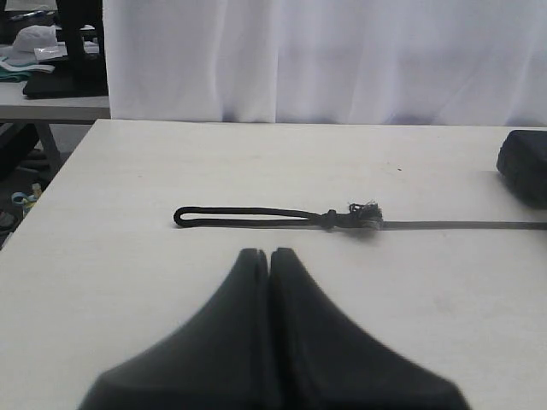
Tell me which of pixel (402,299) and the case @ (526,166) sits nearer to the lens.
Pixel (402,299)

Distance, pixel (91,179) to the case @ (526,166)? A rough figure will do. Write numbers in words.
Fifty-one centimetres

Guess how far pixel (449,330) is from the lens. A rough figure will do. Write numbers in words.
Thirty-four centimetres

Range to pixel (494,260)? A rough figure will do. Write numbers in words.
Forty-two centimetres

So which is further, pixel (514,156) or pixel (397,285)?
Pixel (514,156)

